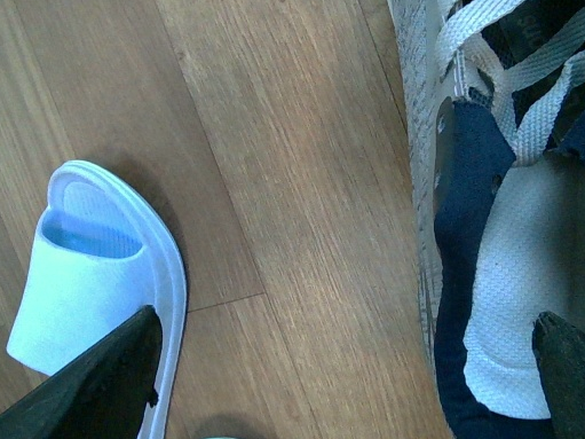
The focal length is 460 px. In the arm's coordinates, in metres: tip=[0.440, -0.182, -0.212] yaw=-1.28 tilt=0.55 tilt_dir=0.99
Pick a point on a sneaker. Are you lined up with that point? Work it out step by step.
Sneaker: at (535, 228)
Where the gripper would land: (415, 243)
Offset right in the picture ~ 0.047 m
Offset up in the picture ~ 0.015 m
Picture right, in the arm's axes = (cos(yaw), sin(yaw)) = (cos(-1.28), sin(-1.28)) = (0.287, -0.958)
Picture up, in the arm's axes = (-sin(yaw), cos(yaw)) = (0.958, 0.287)
Move = offset right * picture right + offset up * picture up = 0.047 * (0.287, -0.958) + 0.015 * (0.958, 0.287) = (0.028, -0.041) m
New position = tip + move = (0.440, -0.182) + (0.028, -0.041) = (0.468, -0.223) m
Length of the move = sqrt(0.028**2 + (-0.041)**2) = 0.050 m
Lined up (within 0.02 m)? 0.050 >= 0.02, so no
